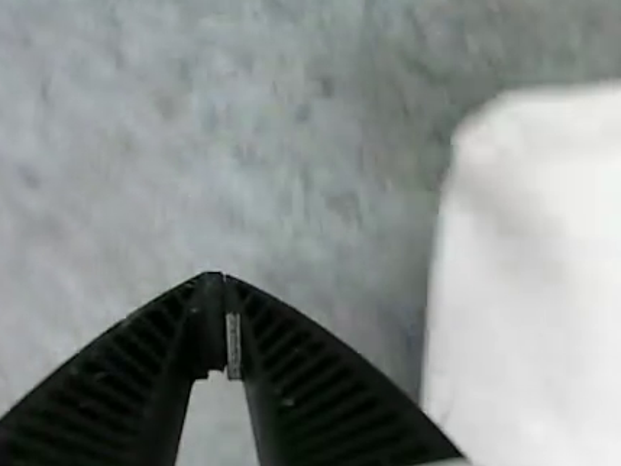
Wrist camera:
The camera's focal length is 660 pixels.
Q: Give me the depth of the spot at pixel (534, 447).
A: approx. 210 millimeters
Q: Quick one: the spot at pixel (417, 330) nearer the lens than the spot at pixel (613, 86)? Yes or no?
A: no
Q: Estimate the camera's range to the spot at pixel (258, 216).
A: approx. 166 millimeters
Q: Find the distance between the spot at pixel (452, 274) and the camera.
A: approx. 178 millimeters
